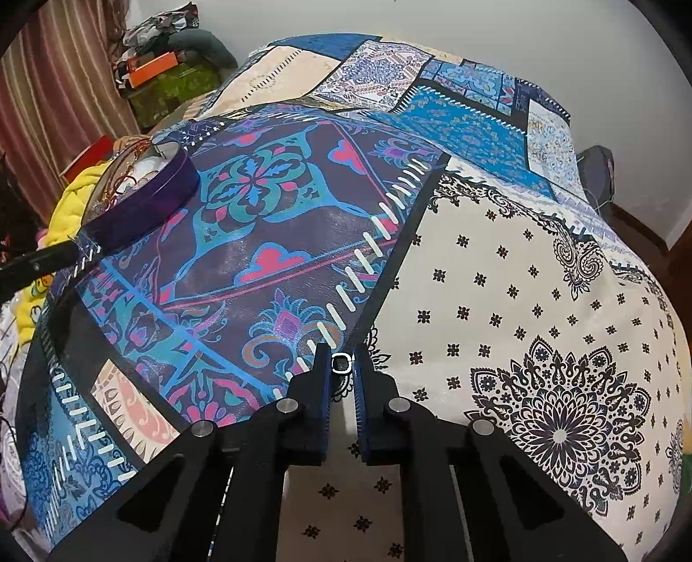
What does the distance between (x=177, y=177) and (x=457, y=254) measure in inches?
7.29

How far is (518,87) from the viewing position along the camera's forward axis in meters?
0.38

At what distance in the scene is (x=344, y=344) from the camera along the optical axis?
0.13 meters

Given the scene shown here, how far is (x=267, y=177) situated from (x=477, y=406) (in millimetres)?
175

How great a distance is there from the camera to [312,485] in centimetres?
8.7

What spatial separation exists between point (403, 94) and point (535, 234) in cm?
39.5

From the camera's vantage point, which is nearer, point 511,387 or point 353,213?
point 511,387

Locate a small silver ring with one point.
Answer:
(342, 362)

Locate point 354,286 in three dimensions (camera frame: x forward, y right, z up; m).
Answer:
(0.133, 0.004, -0.003)

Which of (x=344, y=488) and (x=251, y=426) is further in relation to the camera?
(x=344, y=488)

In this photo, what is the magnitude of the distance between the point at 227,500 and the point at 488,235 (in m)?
0.16

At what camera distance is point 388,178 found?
0.515 feet

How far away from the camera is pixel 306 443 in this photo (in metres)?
0.07

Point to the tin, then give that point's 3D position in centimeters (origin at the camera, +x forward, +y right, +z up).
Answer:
[160, 191], at (14.7, -12.6, 6.2)

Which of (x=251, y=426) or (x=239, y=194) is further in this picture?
(x=239, y=194)

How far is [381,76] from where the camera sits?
0.42 metres

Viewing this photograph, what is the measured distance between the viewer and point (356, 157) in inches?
6.58

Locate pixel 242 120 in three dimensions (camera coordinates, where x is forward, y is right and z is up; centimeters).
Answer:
(22.1, -10.1, 15.9)

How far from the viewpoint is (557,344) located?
4.27 inches
